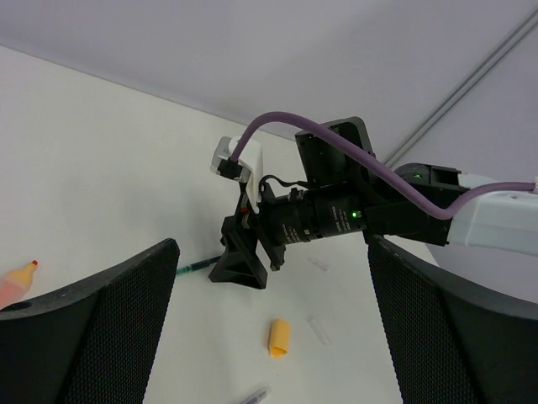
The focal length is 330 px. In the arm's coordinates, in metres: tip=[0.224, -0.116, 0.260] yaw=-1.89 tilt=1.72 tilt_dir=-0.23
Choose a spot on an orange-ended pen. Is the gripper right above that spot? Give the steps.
Orange-ended pen: at (15, 282)
Spot straight below the gripper: below the picture
Offset right in the picture ≈ -0.131 m
Offset up in the picture ≈ 0.082 m
Picture right, in the arm's axes = (cos(yaw), sin(yaw)) = (cos(-1.89), sin(-1.89)) = (-0.314, -0.949)
Picture up, in the arm's axes = (-sin(yaw), cos(yaw)) = (0.949, -0.314)
Move = offset right × picture right + offset up × picture up = -0.131 × (-0.314, -0.949) + 0.082 × (0.949, -0.314) = (0.119, 0.099) m
New position = tip + move = (0.224, -0.116) + (0.119, 0.099) = (0.343, -0.017) m
Distance to move = √(0.119² + 0.099²) = 0.155 m
Lined up (within 0.02 m)? 0.155 ≥ 0.02, so no
